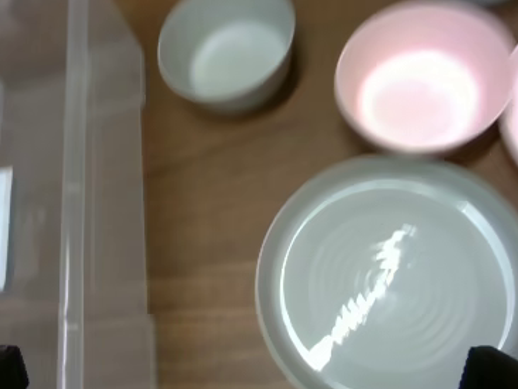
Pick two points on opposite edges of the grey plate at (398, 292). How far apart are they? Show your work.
True span ≈ 19.8 cm
Opposite edges: (296, 387), (497, 194)
Span in pixels = √((497 − 296)² + (387 − 194)²) = 279 px
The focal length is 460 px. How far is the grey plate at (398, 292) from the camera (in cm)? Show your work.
Depth = focal length × true span ÷ span in pixels = 460 × 19.8 ÷ 279 = 32.6 cm
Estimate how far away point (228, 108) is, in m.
0.40
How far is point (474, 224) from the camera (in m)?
0.33
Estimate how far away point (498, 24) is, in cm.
36.7
